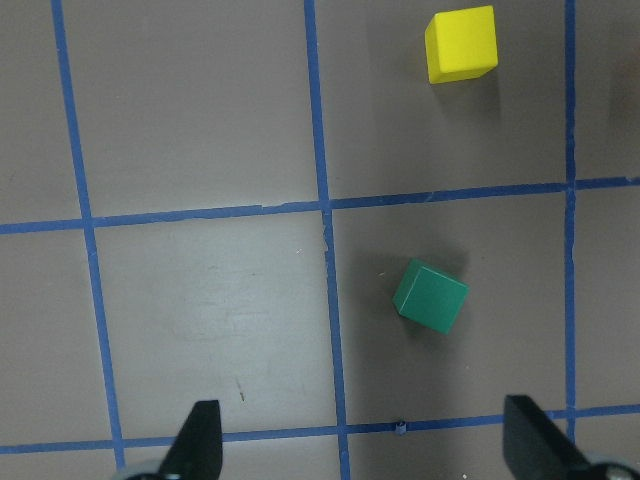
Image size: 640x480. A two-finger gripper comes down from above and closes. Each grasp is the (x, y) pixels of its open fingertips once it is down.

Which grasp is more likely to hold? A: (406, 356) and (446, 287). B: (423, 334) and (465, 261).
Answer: B

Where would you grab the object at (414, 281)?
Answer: [[415, 325], [446, 258]]

